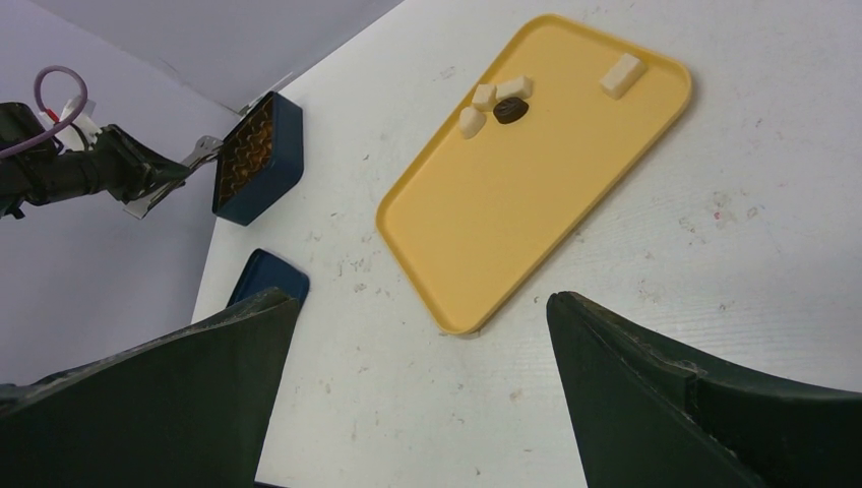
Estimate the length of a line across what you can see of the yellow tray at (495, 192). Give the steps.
Actual size ≈ 30.8 cm
Edge pixels: (408, 277), (627, 43)
Apparent size = √((627 - 408)² + (277 - 43)²) = 320 px
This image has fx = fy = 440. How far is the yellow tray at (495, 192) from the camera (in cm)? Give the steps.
Distance = focal length · actual size / apparent size = 440 · 30.8 / 320 = 42.4 cm
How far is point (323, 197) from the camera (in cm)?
66.0
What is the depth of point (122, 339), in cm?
77.1
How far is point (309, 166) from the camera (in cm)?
72.1
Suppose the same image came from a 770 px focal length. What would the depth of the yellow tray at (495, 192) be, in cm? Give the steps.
Distance = focal length · actual size / apparent size = 770 · 30.8 / 320 = 74.1 cm
